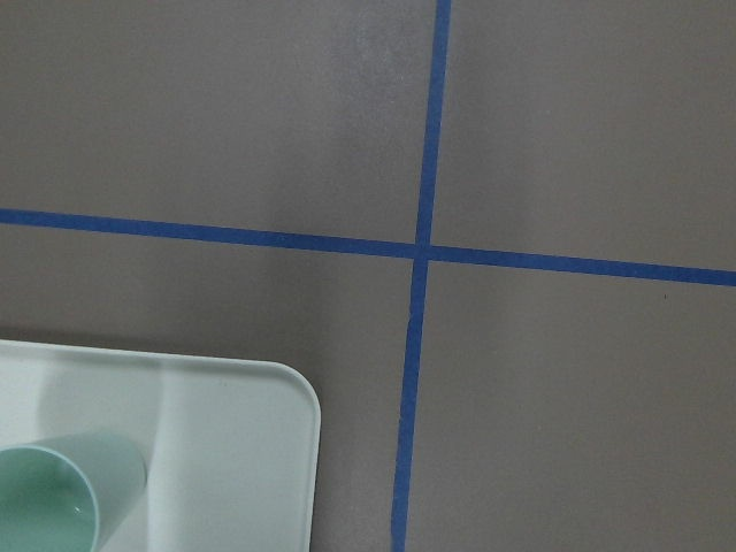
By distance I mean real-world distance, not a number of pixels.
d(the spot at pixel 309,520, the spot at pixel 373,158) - 23.9 centimeters
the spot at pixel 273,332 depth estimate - 34.9 centimeters
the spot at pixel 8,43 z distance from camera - 36.3 centimeters
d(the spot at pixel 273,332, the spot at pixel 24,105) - 23.0 centimeters
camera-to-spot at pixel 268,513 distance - 33.7 centimeters
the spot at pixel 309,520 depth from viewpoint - 33.6 centimeters
